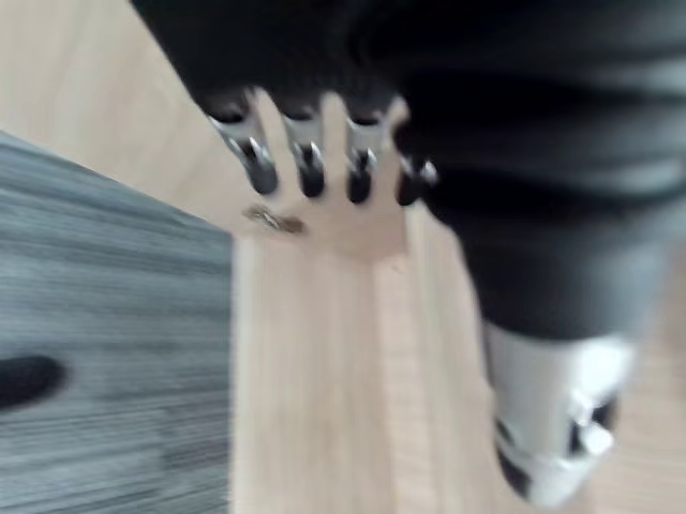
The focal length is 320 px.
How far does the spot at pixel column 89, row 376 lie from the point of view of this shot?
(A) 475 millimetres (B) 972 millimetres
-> (A) 475 millimetres
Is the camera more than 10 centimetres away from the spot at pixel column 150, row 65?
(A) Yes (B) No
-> (A) Yes
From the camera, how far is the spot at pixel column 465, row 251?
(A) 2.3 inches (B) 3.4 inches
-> (B) 3.4 inches
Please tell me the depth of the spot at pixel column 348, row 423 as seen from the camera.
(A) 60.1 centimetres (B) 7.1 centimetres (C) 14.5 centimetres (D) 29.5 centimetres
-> (A) 60.1 centimetres
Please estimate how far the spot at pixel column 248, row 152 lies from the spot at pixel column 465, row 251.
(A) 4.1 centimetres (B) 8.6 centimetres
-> (B) 8.6 centimetres
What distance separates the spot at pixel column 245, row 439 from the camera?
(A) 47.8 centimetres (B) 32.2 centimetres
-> (A) 47.8 centimetres
